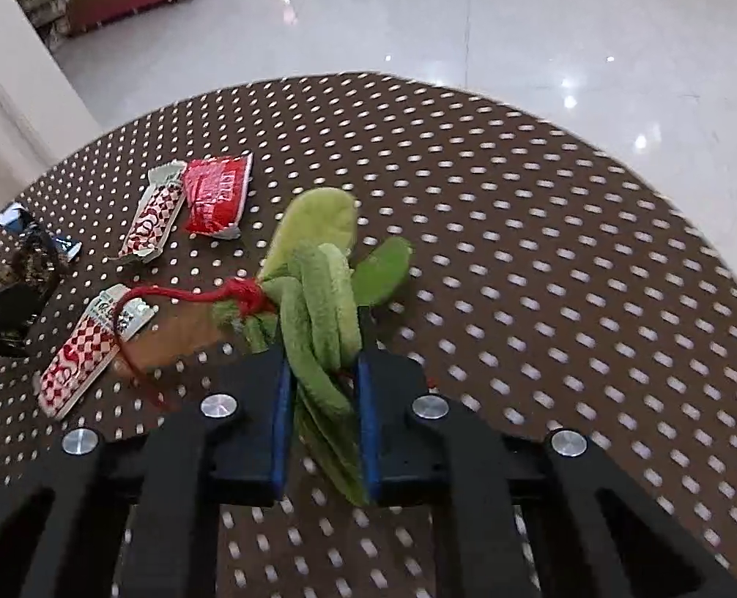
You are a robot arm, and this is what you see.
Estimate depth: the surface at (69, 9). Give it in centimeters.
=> About 231.7 cm.
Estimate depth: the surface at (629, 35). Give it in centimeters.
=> About 121.4 cm.
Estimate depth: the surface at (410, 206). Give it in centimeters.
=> About 17.2 cm.
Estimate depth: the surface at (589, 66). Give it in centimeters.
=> About 117.5 cm.
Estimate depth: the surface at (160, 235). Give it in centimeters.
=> About 19.6 cm.
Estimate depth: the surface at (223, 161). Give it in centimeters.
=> About 20.5 cm.
